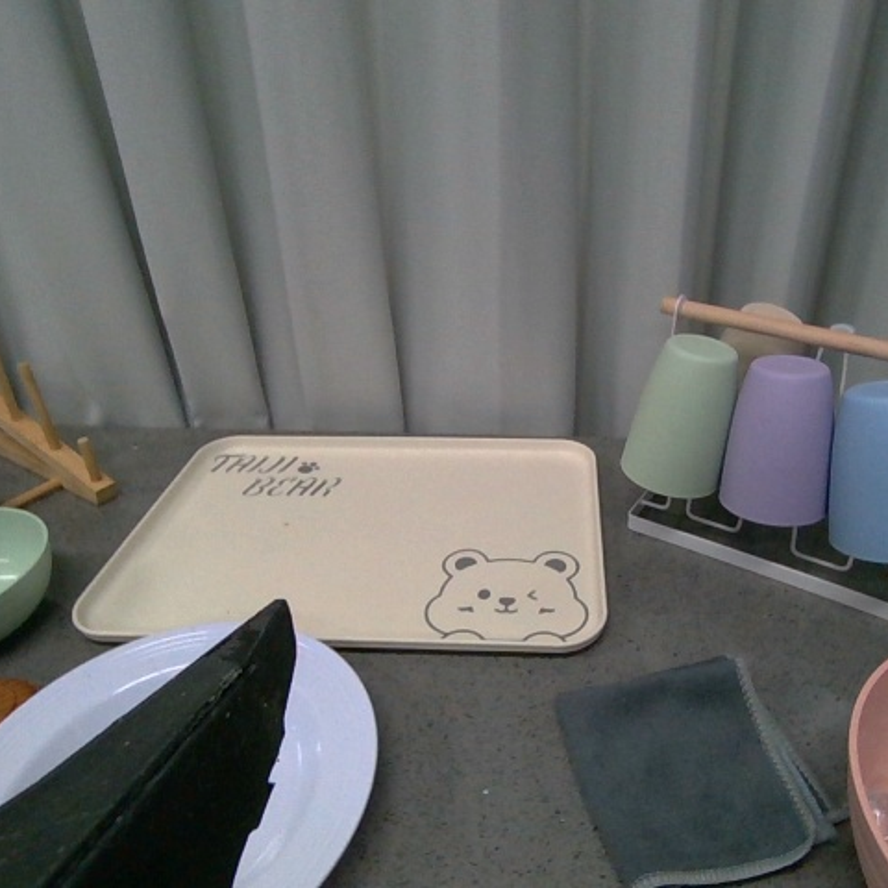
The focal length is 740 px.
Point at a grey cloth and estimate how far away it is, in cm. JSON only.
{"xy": [700, 796], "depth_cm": 39.2}
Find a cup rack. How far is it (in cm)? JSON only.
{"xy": [794, 555], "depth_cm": 56.6}
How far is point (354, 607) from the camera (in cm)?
53.7
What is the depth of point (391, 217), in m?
0.660
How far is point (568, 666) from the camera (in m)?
0.484
